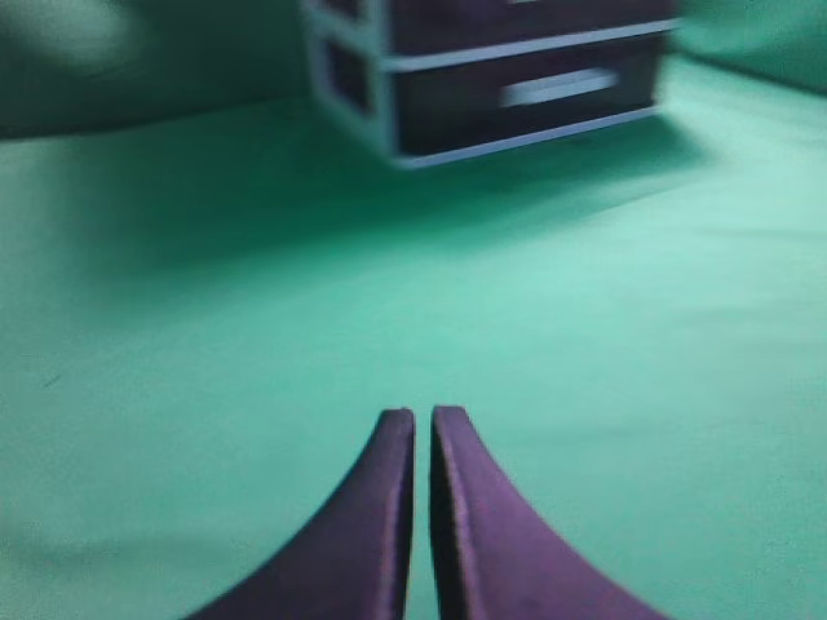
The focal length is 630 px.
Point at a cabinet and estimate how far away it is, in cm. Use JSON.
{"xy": [389, 91], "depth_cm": 56.3}
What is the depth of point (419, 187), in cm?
57.0
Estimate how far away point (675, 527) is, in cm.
28.4
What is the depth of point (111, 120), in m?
0.68
